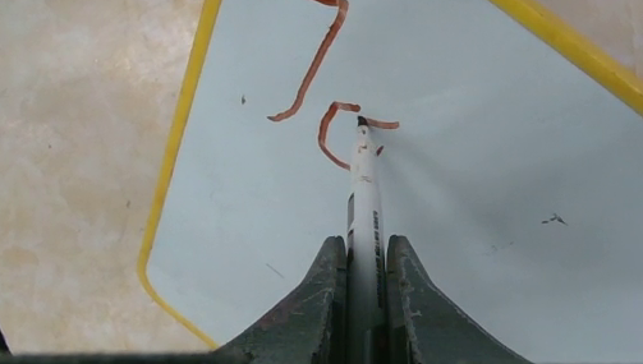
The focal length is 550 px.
Q1. Work out how far the surface at (260,197) is from the camera's viewpoint. Report lengths in m.
A1. 0.243m.

Q2. For this image, determine the depth of the surface at (276,146). Report lengths in m.
A2. 0.219m.

Q3. Is the distance from the camera to the surface at (565,210) greater than the distance to the surface at (131,36)?
A3. No.

Q4. How far is the surface at (303,118) from where the picture was taken, in m?
A4. 0.203m.

Q5. Find the depth of the surface at (428,144). Report lengths in m.
A5. 0.181m.

Q6. Can you tell how far the surface at (623,194) is from the camera, in m?
A6. 0.156m.

Q7. how far is the surface at (303,118) from the surface at (276,146) in real life
Report lengths in m.
A7. 0.022m.

Q8. Based on this photo, what's the distance between the surface at (428,144) and the surface at (623,194), in m?
A8. 0.062m.

